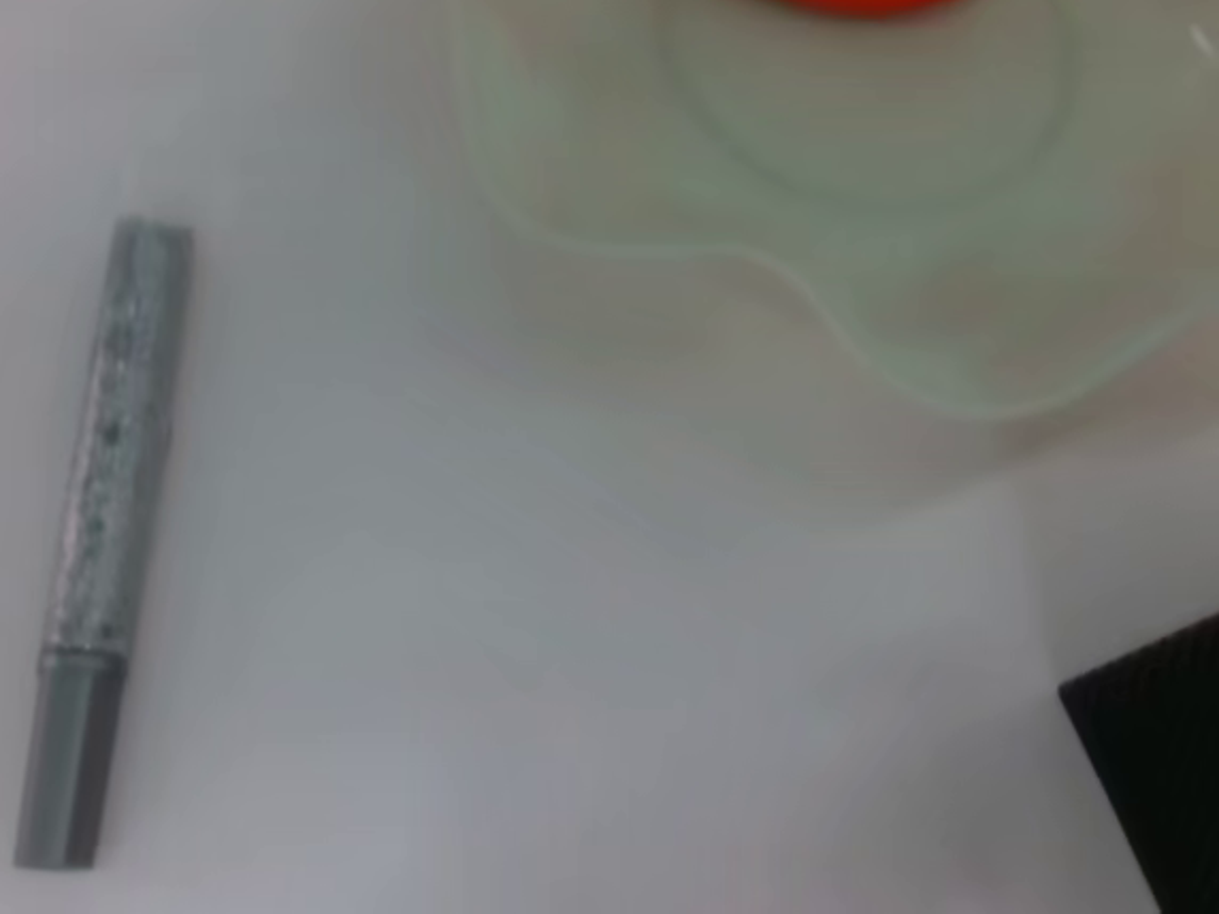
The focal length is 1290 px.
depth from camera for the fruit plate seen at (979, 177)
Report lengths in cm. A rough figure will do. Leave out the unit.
26

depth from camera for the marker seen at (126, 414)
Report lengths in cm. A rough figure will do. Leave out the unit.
22

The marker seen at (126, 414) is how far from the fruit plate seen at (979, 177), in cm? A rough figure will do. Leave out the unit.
17

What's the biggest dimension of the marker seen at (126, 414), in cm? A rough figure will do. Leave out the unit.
11

